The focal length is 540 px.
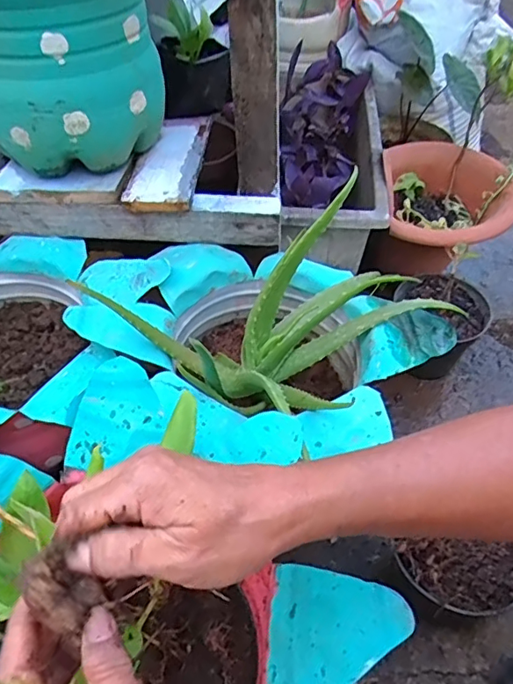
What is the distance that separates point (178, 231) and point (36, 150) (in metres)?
0.20

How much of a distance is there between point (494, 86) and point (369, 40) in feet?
1.17

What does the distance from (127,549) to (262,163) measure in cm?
56.8

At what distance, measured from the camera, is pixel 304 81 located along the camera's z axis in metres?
0.93

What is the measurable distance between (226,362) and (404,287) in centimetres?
35.3

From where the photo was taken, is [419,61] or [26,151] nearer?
[26,151]

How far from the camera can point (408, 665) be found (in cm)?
60.5

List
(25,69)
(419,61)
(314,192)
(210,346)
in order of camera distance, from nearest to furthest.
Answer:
(25,69), (210,346), (314,192), (419,61)

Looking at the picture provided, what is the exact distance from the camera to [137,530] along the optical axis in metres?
0.24

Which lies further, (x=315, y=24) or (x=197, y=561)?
(x=315, y=24)

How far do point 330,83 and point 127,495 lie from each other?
107.6 centimetres

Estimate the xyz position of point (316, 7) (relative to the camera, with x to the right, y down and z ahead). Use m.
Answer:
(0.143, -0.797, 1.288)

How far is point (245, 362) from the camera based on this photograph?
24.90 inches

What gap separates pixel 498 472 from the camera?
0.915 feet

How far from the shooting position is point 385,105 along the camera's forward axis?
1.13m

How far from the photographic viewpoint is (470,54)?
1126mm

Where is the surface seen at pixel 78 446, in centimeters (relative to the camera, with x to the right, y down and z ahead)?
(-14.7, 8.6, 44.6)

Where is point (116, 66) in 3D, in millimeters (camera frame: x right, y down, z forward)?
(-168, -329, 646)

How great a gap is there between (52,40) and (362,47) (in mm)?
766

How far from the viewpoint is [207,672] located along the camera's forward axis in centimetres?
46.9

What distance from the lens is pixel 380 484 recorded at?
26.6 centimetres

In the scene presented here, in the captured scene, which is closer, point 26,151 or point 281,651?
point 281,651

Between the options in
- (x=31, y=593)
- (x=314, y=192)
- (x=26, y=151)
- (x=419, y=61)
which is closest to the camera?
(x=31, y=593)
